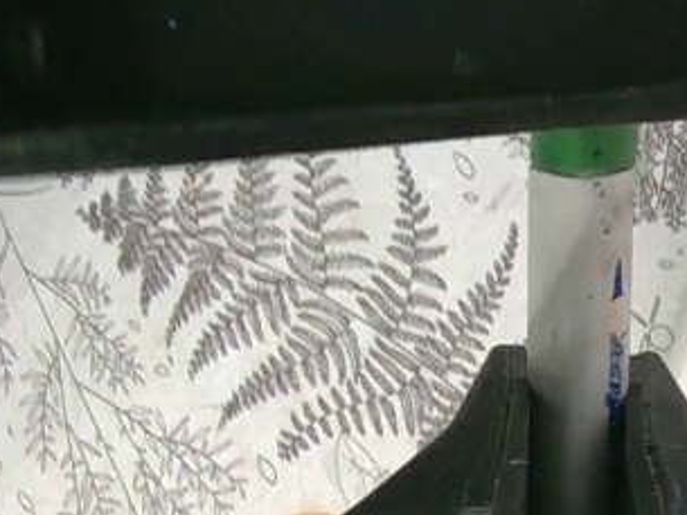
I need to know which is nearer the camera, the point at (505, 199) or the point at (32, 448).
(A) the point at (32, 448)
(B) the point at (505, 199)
(B) the point at (505, 199)
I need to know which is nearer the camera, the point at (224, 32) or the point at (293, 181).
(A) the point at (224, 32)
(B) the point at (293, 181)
(A) the point at (224, 32)
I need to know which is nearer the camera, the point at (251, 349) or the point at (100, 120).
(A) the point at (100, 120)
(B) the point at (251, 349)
(A) the point at (100, 120)
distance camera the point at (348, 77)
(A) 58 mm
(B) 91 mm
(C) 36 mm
(B) 91 mm
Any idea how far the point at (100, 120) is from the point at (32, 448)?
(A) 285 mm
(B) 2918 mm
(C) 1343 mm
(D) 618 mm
(A) 285 mm
